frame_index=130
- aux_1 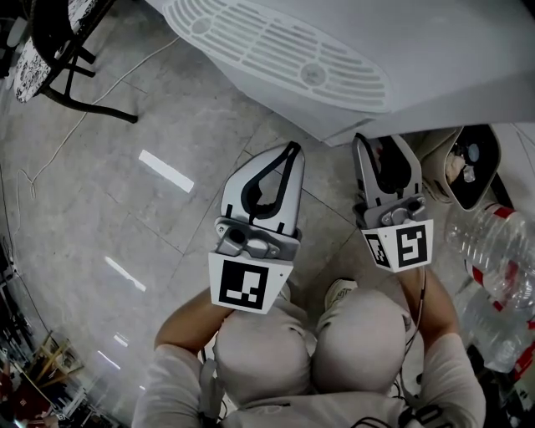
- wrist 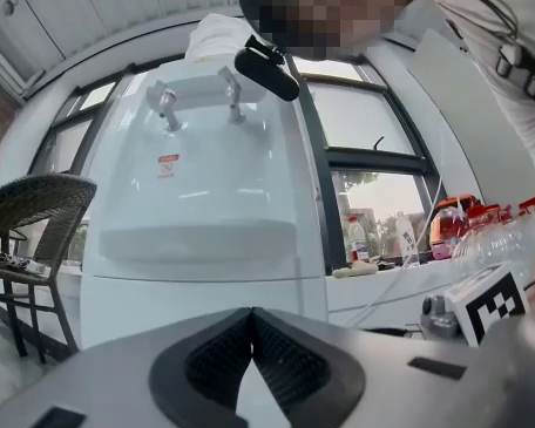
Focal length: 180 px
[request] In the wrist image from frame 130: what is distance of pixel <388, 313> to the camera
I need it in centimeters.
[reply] about 47 centimetres
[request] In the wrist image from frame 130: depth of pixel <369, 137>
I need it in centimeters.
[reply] about 112 centimetres
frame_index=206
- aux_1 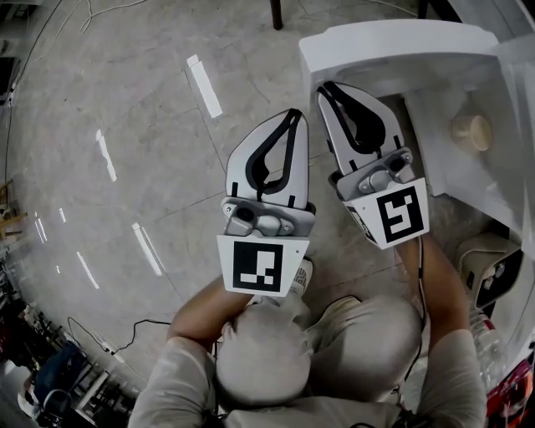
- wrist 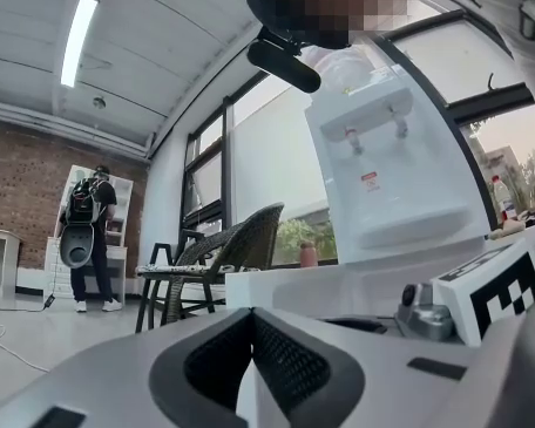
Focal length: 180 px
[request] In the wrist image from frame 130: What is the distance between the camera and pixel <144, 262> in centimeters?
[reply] about 16 centimetres
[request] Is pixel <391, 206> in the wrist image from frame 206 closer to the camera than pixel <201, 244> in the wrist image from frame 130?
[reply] no
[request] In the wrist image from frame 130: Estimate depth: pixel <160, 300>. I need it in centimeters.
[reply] about 16 centimetres
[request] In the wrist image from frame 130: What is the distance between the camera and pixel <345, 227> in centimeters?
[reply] about 85 centimetres
